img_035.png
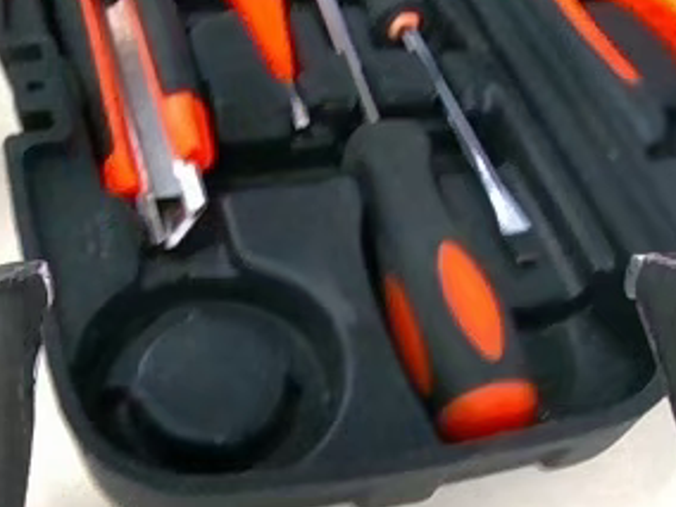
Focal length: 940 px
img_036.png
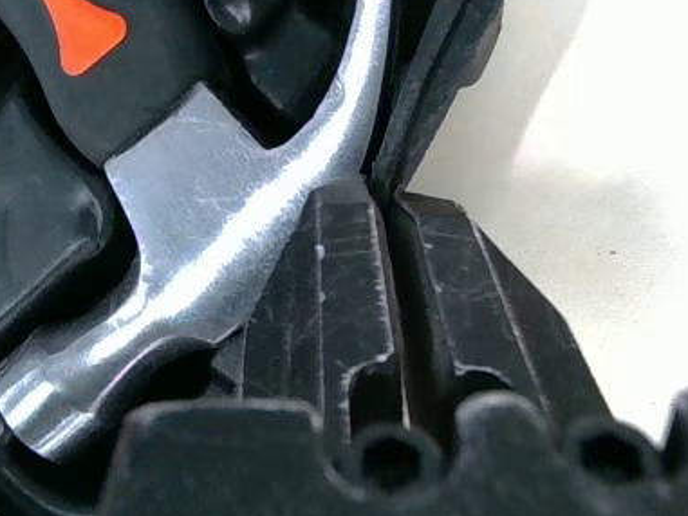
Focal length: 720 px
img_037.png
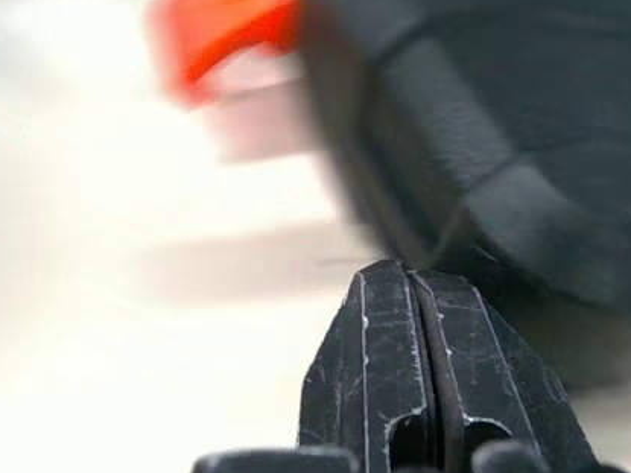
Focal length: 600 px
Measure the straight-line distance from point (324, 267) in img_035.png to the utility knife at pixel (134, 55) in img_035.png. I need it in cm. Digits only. 8.7
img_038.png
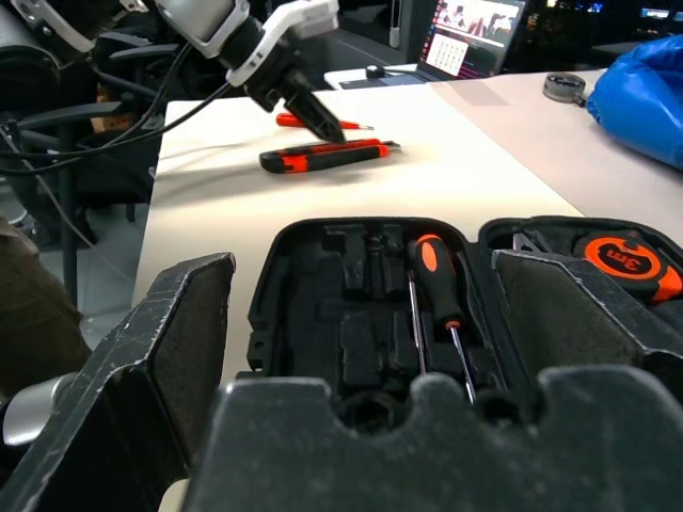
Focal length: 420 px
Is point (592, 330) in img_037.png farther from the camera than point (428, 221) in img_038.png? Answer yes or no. No.
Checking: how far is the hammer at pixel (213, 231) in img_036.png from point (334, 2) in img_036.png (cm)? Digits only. 4.5
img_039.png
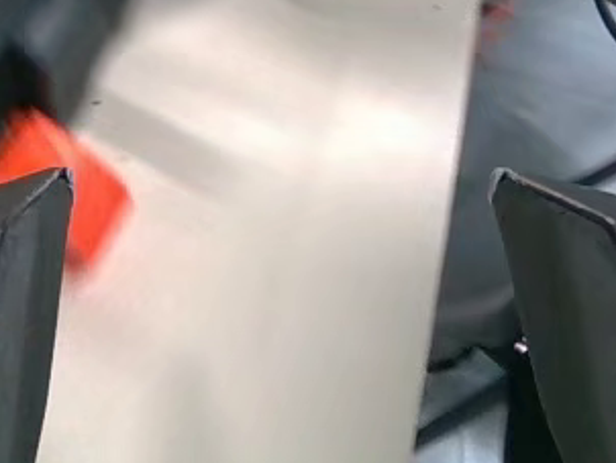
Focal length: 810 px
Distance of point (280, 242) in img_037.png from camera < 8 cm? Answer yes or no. No.
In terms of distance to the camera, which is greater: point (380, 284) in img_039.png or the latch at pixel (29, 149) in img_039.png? point (380, 284) in img_039.png
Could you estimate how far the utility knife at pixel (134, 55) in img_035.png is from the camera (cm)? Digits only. 25.4
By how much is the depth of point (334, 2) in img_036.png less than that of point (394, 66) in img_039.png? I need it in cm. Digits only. 19.6
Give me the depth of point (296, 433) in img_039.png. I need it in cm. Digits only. 22.3
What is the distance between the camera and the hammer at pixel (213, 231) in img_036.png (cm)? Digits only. 10.4
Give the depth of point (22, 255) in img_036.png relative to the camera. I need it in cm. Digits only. 11.4
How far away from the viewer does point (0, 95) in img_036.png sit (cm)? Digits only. 12.8
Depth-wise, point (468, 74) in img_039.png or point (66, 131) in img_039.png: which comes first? point (66, 131) in img_039.png
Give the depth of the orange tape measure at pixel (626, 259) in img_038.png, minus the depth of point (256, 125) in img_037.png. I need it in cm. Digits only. 11.3
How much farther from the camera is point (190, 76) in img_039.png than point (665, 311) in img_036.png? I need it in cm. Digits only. 16.7
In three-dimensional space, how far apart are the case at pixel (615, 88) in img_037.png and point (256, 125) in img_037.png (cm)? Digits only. 9.2
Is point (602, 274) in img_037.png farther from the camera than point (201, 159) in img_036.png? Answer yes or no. No.
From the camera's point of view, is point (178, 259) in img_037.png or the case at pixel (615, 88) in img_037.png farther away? point (178, 259) in img_037.png
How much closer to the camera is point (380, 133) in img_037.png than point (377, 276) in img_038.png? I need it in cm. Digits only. 17.2
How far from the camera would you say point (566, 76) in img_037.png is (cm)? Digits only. 9.5
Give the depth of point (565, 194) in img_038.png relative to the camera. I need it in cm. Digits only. 38.7
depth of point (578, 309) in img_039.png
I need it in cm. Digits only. 8.7
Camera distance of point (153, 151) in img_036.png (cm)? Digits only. 10.7
